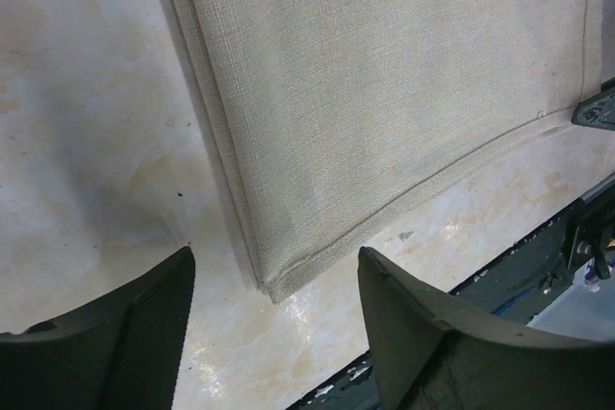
Camera view: the cloth at x=371, y=95 left or right of the gripper?
Right.
Is the cloth at x=371, y=95 still farther away than 12 cm along the line the tool tip is pointing?
No.
